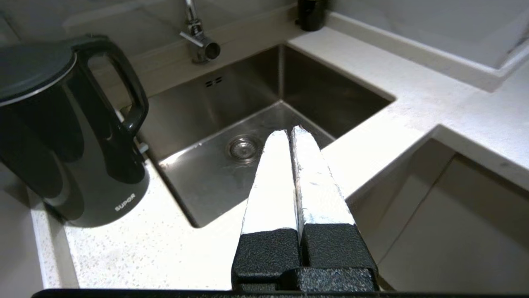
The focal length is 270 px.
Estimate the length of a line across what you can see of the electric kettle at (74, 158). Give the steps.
Actual size ≈ 26.1 cm
Edges: (74, 38), (74, 226)
Size in pixels = 226 − 38 = 188 px
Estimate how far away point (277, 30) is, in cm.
84.4
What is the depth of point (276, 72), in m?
0.85
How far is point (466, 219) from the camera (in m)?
0.60
